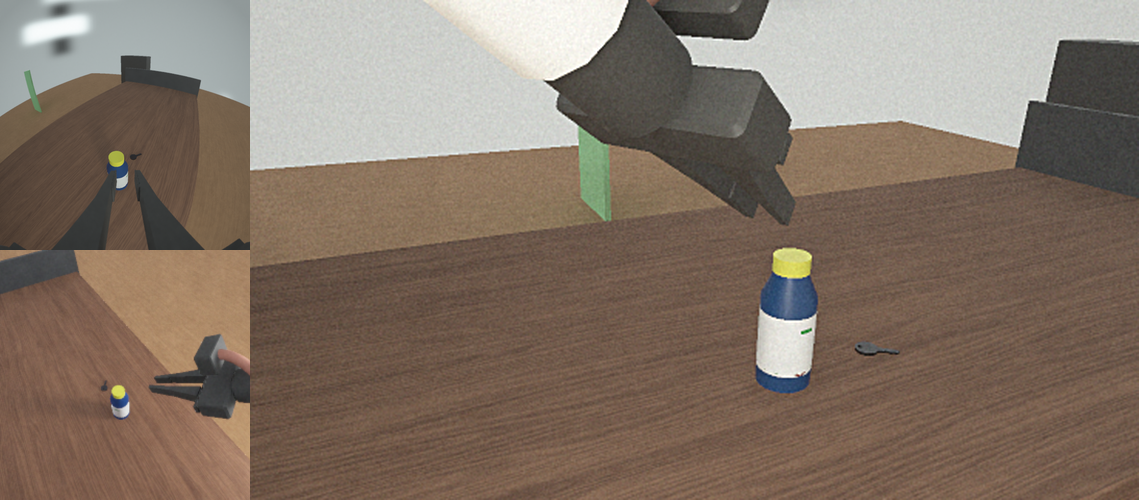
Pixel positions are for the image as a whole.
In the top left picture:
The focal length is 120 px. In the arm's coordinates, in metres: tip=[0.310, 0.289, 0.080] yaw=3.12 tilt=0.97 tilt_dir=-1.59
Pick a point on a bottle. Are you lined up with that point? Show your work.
Bottle: pixel (120, 168)
Where the gripper would land, going straight down: (126, 210)
Gap right in the image ~ -0.009 m
Gap up in the image ~ 0.062 m
Image right, in the arm's axes = (cos(yaw), sin(yaw)) = (cos(3.12), sin(3.12)) = (-1.000, 0.022)
Image up, in the arm's axes = (-sin(yaw), cos(yaw)) = (-0.022, -1.000)
Move = gap right * image right + gap up * image up = -0.009 * (-1.000, 0.022) + 0.062 * (-0.022, -1.000) = (0.008, -0.062) m
Target = tip + move = (0.310, 0.289) + (0.008, -0.062) = (0.318, 0.227) m
Distance to move = sqrt(0.008**2 + (-0.062)**2) = 0.063 m
Lined up (within 0.02 m)? 0.063 >= 0.02, so no
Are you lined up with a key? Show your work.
Key: pixel (134, 156)
Where the gripper would land, going straight down: (126, 210)
Gap right in the image ~ 0.028 m
Gap up in the image ~ 0.165 m
Image right, in the arm's axes = (cos(yaw), sin(yaw)) = (cos(3.12), sin(3.12)) = (-1.000, 0.022)
Image up, in the arm's axes = (-sin(yaw), cos(yaw)) = (-0.022, -1.000)
Move = gap right * image right + gap up * image up = 0.028 * (-1.000, 0.022) + 0.165 * (-0.022, -1.000) = (-0.032, -0.164) m
Target = tip + move = (0.310, 0.289) + (-0.032, -0.164) = (0.278, 0.125) m
Distance to move = sqrt((-0.032)**2 + (-0.164)**2) = 0.167 m
Lined up (within 0.02 m)? 0.167 >= 0.02, so no
